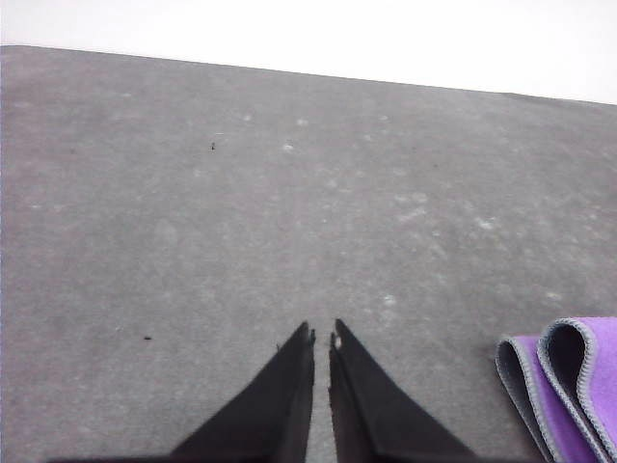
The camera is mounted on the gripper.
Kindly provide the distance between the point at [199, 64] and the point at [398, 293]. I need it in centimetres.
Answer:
52.3 centimetres
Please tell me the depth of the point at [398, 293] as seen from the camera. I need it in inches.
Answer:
12.1 inches
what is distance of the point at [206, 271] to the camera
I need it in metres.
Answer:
0.302 metres
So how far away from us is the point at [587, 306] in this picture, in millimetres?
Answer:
324 millimetres
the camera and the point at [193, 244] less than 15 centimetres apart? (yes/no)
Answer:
no
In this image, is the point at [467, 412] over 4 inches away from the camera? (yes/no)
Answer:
yes
